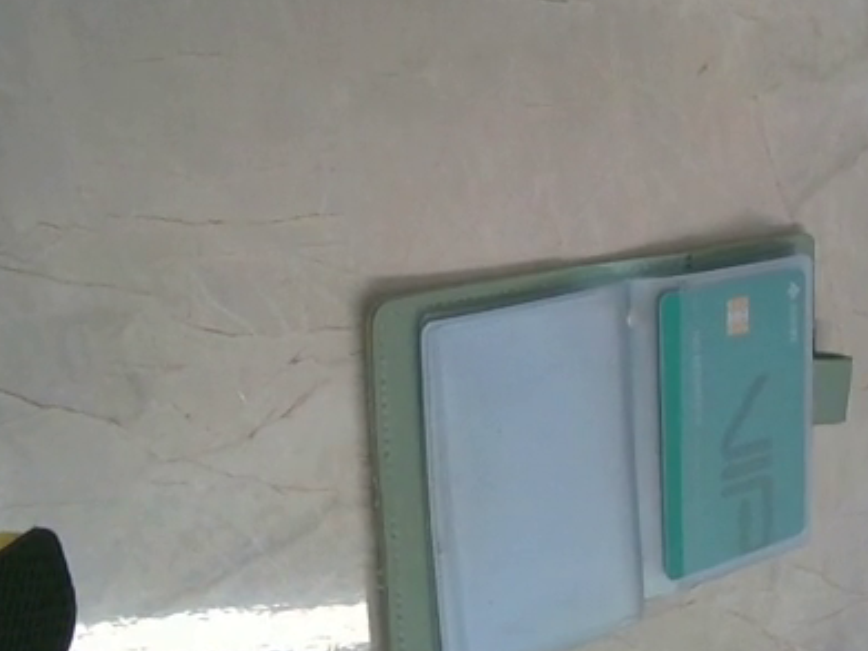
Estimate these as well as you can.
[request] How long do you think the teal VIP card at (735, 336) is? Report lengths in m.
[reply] Around 0.087m, longest side.
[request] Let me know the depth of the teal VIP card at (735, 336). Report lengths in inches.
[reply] 9.9in.
